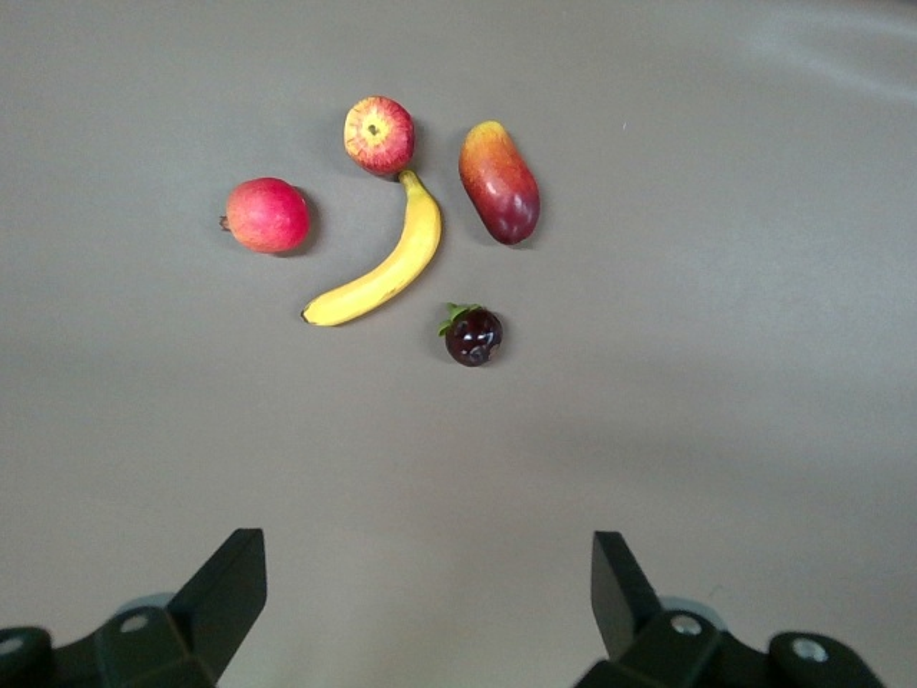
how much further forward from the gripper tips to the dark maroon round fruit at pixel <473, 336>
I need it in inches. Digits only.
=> 15.6
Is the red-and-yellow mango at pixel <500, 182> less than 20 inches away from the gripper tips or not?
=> yes
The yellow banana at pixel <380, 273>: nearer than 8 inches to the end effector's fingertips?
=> no
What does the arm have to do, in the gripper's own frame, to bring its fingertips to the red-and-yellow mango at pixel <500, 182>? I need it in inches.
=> right: 1.8, up: 7.5, forward: 15.2
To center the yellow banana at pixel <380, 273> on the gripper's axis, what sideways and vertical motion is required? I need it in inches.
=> left: 2.9, up: 4.1
